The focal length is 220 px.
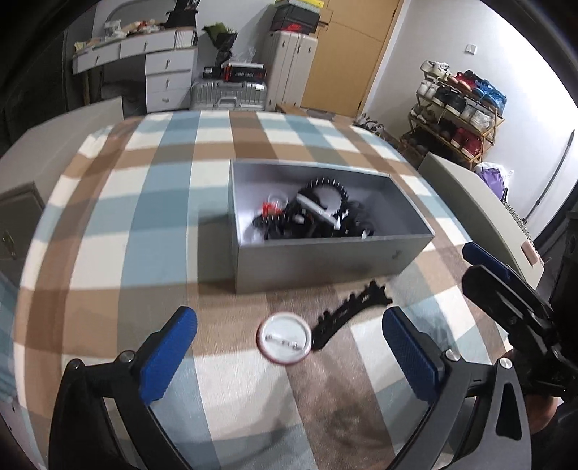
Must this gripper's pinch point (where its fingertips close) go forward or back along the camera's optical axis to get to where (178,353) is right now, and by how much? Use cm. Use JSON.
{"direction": "back", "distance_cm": 4.8}

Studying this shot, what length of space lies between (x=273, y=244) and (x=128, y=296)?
0.133 m

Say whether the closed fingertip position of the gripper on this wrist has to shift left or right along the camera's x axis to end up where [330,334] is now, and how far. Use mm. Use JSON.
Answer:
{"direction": "right", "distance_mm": 33}

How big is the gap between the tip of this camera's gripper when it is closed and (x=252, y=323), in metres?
0.050

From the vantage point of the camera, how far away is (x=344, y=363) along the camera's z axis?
15.8 cm

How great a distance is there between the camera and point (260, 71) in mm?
1029

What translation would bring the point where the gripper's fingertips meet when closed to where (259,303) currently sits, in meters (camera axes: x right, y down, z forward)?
(-0.024, 0.010, 0.046)

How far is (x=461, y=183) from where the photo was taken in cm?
38.6

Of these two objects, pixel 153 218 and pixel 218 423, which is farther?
pixel 153 218

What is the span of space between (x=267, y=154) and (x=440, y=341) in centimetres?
34.6

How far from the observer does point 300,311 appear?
180 millimetres

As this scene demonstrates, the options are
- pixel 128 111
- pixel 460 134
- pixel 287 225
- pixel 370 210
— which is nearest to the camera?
pixel 287 225

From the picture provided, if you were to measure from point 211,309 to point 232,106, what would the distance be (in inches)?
54.55

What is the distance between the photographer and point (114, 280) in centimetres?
15.1

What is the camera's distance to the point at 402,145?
1.506 m

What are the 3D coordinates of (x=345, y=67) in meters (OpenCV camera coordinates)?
(0.563, -1.805, 1.639)

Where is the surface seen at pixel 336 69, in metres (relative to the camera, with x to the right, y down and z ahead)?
(0.468, -1.765, 1.653)

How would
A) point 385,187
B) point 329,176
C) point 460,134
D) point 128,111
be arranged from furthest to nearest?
point 128,111, point 460,134, point 385,187, point 329,176

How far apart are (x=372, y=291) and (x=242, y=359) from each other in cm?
12.9

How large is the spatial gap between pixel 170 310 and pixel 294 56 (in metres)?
1.670

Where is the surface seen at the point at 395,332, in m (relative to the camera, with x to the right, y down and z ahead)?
(0.050, 0.040, 0.092)

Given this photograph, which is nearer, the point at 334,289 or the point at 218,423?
the point at 218,423

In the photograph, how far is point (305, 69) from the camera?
121.6 cm

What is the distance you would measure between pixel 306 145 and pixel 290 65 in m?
1.336

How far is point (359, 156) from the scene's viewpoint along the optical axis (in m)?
0.407

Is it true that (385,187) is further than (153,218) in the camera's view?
Yes

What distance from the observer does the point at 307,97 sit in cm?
187.8
